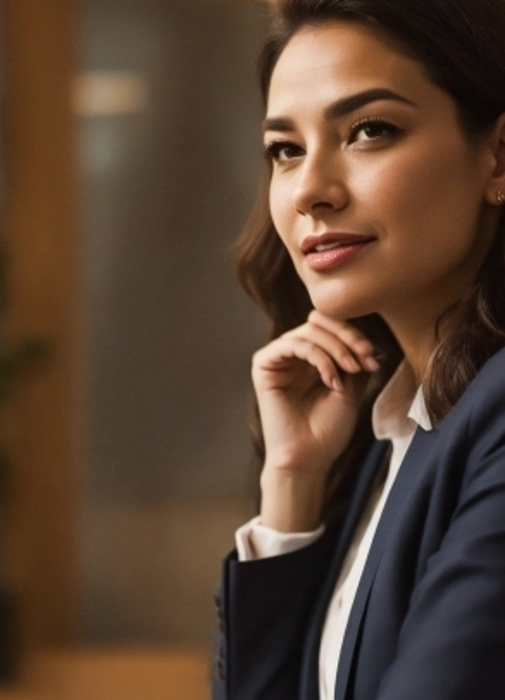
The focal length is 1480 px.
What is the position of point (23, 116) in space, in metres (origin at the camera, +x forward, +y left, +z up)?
(5.48, 0.85, 0.87)

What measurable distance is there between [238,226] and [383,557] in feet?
13.3

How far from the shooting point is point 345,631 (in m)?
1.47

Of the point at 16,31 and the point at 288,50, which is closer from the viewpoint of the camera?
the point at 288,50

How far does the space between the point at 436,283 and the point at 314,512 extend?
301 millimetres

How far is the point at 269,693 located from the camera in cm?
157

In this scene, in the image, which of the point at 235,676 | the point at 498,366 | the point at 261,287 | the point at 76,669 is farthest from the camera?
the point at 76,669

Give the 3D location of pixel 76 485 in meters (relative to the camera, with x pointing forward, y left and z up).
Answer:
(5.52, 0.66, -0.51)

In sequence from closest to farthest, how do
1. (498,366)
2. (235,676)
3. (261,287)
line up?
(498,366)
(235,676)
(261,287)

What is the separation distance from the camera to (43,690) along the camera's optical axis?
4790mm

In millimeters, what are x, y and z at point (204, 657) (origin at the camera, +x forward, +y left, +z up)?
(5067, 166, -1059)

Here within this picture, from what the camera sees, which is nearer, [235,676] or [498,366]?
[498,366]

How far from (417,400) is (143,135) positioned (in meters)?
4.10

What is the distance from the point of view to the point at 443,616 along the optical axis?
3.97 feet

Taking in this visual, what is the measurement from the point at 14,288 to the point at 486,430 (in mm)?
4327

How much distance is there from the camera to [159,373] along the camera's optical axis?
216 inches

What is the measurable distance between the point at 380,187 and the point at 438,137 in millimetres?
79

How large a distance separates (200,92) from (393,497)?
416 centimetres

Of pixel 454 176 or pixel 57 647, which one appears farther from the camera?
pixel 57 647

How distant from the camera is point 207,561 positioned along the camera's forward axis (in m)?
5.51

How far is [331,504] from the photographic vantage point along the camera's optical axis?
5.73ft

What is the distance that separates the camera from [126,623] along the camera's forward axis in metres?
5.54

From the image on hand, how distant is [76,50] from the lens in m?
5.47
